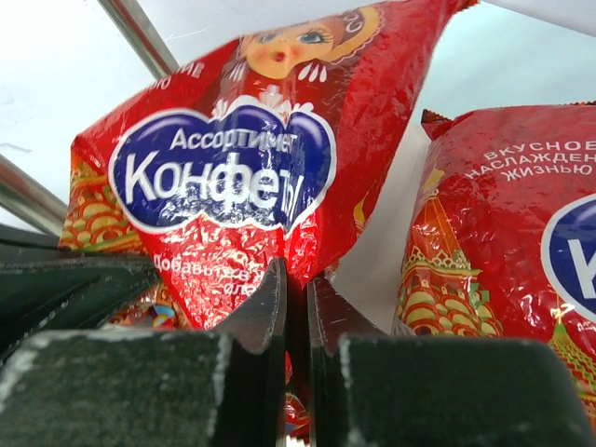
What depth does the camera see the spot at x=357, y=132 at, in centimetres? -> 14.0 centimetres
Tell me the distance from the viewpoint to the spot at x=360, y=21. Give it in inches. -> 6.5 inches
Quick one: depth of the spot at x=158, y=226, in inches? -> 6.5 inches
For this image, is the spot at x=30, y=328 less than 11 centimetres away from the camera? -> no
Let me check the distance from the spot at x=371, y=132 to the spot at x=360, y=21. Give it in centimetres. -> 6.1 centimetres
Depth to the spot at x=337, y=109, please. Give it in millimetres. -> 142 millimetres
